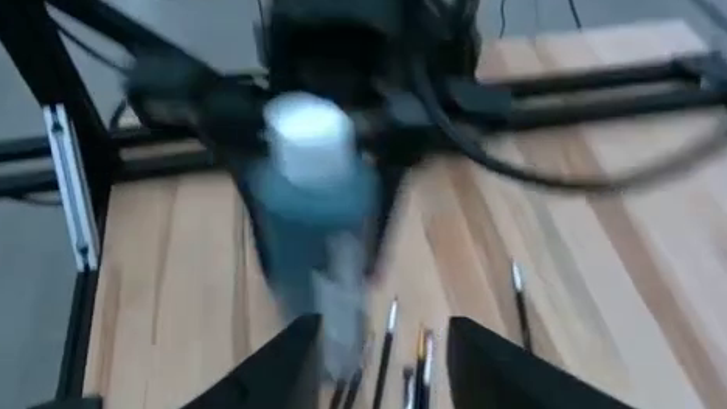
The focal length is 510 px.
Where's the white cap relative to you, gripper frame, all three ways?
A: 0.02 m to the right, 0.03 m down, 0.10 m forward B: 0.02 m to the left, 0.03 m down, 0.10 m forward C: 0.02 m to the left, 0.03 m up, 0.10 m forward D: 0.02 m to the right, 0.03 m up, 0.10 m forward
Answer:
C
